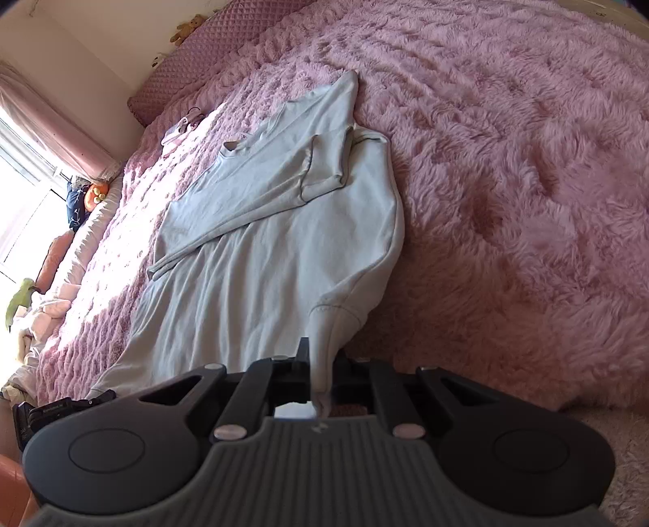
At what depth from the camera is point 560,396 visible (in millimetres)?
109

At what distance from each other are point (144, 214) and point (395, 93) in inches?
32.65

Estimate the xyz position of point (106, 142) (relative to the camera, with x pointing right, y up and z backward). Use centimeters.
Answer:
(-149.5, 89.8, -157.7)

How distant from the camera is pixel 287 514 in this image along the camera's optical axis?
0.122 ft

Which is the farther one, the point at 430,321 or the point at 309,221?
the point at 309,221

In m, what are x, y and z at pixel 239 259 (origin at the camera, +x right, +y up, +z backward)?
(-0.097, 0.014, -0.349)

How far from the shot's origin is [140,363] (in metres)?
0.367

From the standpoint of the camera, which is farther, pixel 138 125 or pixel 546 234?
pixel 138 125

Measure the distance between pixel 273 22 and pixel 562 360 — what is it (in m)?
2.167

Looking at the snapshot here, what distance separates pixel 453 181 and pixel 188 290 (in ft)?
1.142

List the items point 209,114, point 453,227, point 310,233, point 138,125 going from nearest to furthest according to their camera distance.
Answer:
point 453,227
point 310,233
point 209,114
point 138,125

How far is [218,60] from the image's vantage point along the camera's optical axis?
5.408 ft

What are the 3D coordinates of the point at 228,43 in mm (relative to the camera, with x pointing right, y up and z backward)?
(-638, 1555, -1560)

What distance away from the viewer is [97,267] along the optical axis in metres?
0.955

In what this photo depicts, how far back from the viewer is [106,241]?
1164 millimetres

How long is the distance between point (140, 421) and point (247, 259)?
300 millimetres

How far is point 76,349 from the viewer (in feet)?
2.098

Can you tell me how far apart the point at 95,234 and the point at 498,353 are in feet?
5.898

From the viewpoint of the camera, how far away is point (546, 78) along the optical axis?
0.194 metres

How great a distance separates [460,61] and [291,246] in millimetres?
333

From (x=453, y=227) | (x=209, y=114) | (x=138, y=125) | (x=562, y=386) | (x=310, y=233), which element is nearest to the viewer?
(x=562, y=386)

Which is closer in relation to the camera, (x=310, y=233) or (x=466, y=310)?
(x=466, y=310)

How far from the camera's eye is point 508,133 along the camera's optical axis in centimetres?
20.9
